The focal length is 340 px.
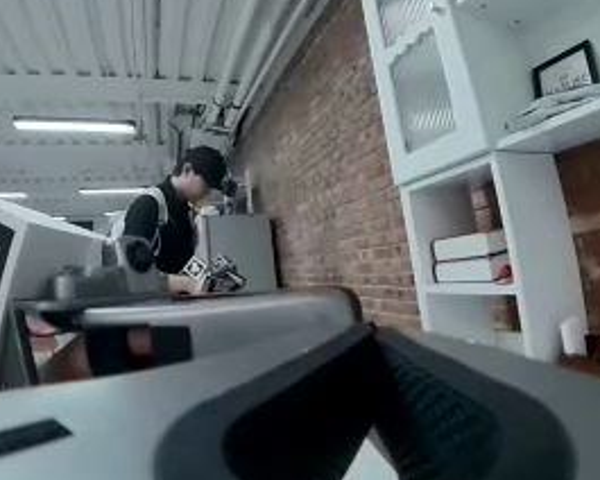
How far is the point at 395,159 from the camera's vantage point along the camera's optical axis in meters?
0.788

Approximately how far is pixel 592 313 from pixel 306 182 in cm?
176.8

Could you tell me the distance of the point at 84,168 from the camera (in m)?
4.183

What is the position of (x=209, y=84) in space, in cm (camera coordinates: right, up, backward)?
(-97.0, 152.6, -327.2)

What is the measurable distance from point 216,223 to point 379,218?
1.570 m

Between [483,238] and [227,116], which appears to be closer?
[483,238]

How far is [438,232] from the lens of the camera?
79.5cm

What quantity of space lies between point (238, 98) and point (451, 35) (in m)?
2.564

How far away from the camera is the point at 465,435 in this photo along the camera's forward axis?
0.071 meters

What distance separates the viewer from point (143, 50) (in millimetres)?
2590

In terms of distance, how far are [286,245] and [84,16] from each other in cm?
229.7

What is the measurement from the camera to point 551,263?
55.5 cm

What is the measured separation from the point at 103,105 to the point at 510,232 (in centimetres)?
398.6

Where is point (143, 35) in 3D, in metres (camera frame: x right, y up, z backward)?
(-1.320, 1.546, -2.386)

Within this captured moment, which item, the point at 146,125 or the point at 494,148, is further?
the point at 146,125

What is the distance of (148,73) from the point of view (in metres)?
2.987

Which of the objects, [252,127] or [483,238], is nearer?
[483,238]

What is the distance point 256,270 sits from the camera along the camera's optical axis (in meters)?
2.768

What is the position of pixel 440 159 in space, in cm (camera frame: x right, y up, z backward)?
(28.1, 15.8, -63.7)

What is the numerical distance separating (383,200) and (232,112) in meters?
2.272

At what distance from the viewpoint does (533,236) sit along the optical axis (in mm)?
541

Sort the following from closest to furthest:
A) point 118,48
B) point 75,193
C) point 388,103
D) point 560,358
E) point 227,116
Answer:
1. point 560,358
2. point 388,103
3. point 118,48
4. point 227,116
5. point 75,193

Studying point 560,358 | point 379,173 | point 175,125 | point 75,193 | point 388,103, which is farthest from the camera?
point 75,193
